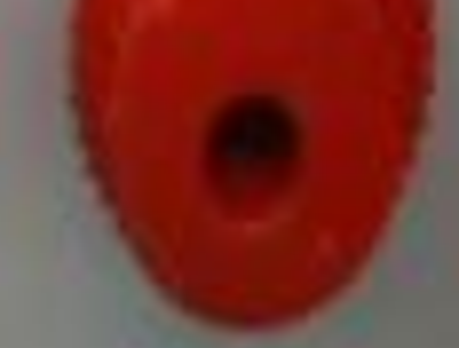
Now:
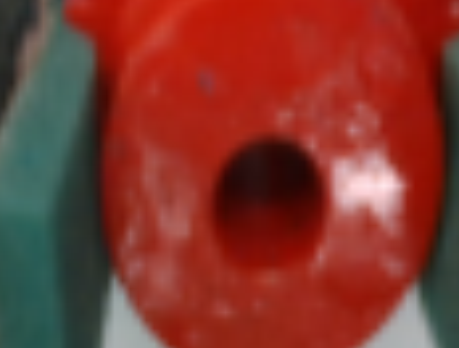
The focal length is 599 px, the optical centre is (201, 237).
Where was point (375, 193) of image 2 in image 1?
moved
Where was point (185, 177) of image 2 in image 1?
moved
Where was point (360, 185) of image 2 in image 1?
moved
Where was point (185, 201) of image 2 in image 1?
moved
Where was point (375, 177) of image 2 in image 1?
moved
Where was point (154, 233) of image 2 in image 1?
moved
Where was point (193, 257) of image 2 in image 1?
moved
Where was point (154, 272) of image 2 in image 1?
moved
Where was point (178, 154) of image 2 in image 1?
moved
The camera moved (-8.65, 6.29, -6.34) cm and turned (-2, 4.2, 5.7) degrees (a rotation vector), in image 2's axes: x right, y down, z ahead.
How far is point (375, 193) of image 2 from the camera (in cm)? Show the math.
Match in image 1: it moved, so can't triangulate
Depth ≈ 8.9 cm
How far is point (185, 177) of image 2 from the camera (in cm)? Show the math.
Match in image 1: it moved, so can't triangulate
Depth ≈ 8.9 cm
